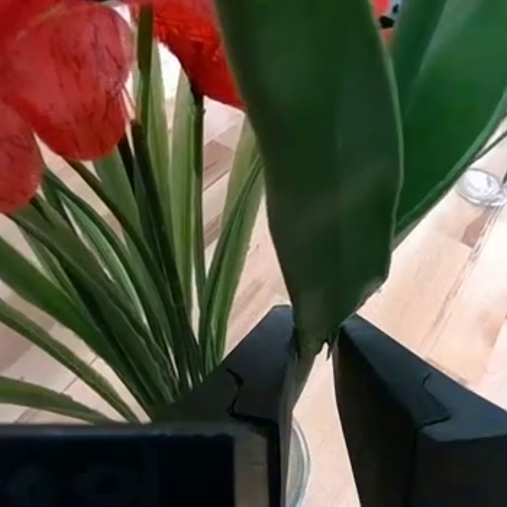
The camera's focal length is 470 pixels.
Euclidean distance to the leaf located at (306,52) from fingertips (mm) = 68
